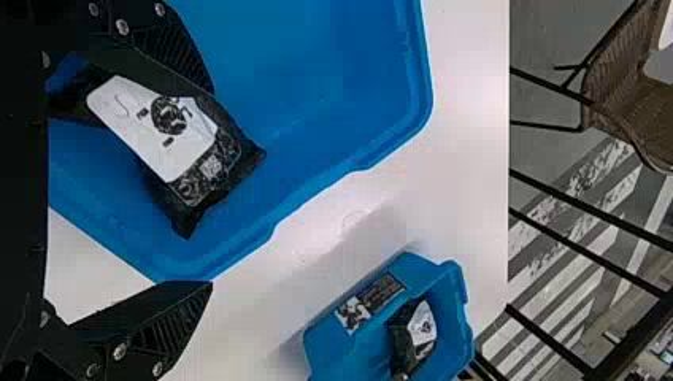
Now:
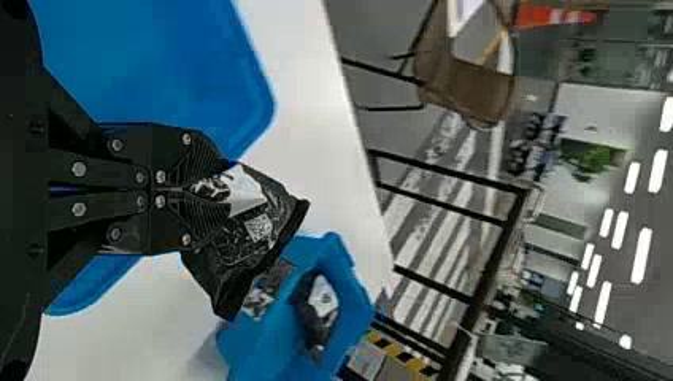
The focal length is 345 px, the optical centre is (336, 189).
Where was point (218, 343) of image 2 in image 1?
[305, 341]
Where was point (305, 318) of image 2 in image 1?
[397, 342]
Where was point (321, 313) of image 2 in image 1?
[416, 342]
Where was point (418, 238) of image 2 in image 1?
[531, 274]
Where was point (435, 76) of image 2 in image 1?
[610, 96]
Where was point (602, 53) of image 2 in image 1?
out of view
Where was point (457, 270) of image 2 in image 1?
[573, 322]
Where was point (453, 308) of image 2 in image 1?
[553, 365]
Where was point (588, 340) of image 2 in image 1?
out of view
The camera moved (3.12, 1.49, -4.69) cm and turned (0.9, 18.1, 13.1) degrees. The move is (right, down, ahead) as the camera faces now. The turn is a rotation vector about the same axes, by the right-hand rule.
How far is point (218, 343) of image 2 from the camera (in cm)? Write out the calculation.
Same point in image 1: (305, 341)
Lens distortion: small
With the camera's turn undone = (305, 341) rotated by (-0.9, -18.1, -13.1) degrees = (229, 374)
Disparity in y = 374 - 343 = 31 px
Pixels from centre = 374 - 189 = 185 px
Depth = (focal length * move down - pixels from centre * move ahead) / disparity = (345 * 1.49 - 185 * (-4.69)) / 31 = (514.05 - (-867.65)) / 31 = 1381.7 / 31 = 44.6 cm
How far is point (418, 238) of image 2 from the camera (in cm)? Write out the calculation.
Same point in image 1: (531, 274)
Lens distortion: small
With the camera's turn undone = (531, 274) rotated by (-0.9, -18.1, -13.1) degrees = (419, 240)
Disparity in y = 240 - 238 = 2 px, too small to triangulate
Depth: about 364.4 cm
